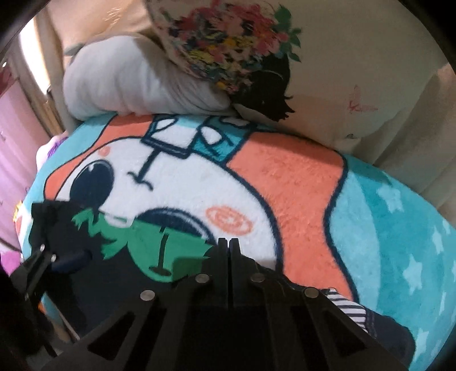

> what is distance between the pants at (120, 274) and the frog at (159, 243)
about 51mm
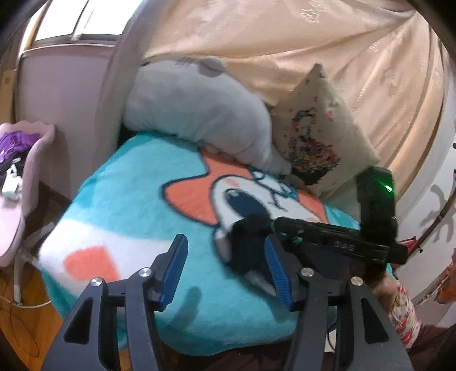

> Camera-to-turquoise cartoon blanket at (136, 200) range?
about 217mm
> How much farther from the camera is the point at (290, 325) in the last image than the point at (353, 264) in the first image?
56mm
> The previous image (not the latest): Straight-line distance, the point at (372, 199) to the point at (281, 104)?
about 159mm
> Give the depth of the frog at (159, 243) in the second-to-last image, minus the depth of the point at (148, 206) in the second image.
-77mm
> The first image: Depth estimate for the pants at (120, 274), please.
about 127mm
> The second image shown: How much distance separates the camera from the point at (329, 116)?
about 342mm
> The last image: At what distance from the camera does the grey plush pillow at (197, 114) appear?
about 324mm
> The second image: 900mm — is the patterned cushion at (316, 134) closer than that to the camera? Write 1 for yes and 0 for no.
1
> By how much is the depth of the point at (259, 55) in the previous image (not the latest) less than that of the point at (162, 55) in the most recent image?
166mm
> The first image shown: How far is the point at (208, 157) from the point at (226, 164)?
about 24mm
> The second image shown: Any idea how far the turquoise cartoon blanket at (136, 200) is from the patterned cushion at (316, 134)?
about 411mm
